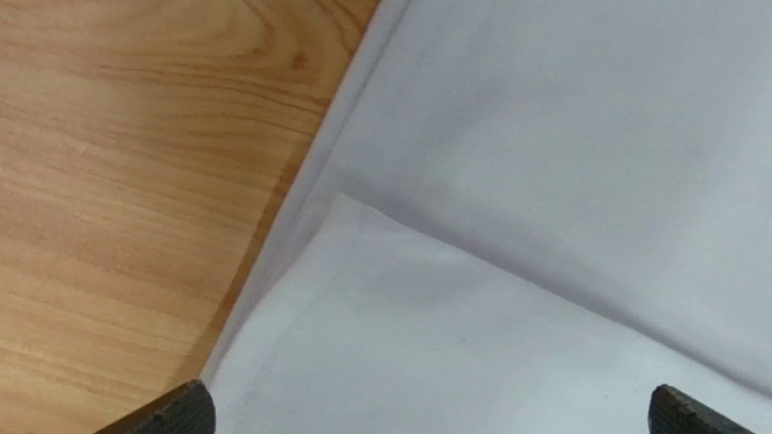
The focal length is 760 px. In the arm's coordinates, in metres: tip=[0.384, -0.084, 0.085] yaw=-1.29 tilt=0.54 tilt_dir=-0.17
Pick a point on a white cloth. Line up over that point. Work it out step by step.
White cloth: at (762, 106)
Where the gripper would land: (365, 274)
Error right in the image ≈ 0.120 m
Error up in the image ≈ 0.044 m
Image right, in the arm's axes = (cos(yaw), sin(yaw)) = (cos(-1.29), sin(-1.29)) = (0.277, -0.961)
Image up, in the arm's axes = (-sin(yaw), cos(yaw)) = (0.961, 0.277)
Move = error right × image right + error up × image up = 0.120 × (0.277, -0.961) + 0.044 × (0.961, 0.277) = (0.076, -0.103) m
Target = tip + move = (0.384, -0.084) + (0.076, -0.103) = (0.460, -0.187) m
Length of the move = √(0.076² + (-0.103)²) = 0.128 m
Lined up before moving (within 0.02 m)? 0.128 ≥ 0.02, so no
